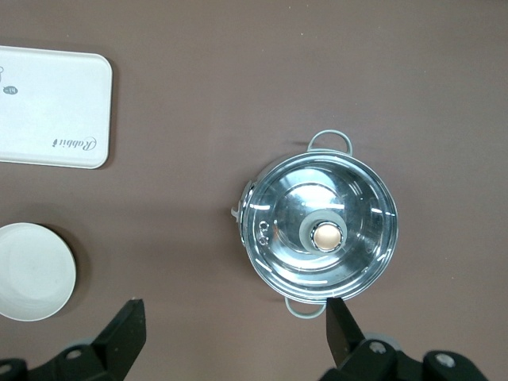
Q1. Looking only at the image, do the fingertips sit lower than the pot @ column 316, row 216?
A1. yes

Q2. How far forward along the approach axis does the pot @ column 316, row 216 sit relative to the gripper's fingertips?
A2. approximately 278 millimeters

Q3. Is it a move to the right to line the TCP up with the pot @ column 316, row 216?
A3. yes

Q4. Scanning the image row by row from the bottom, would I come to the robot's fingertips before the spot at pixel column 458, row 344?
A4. no

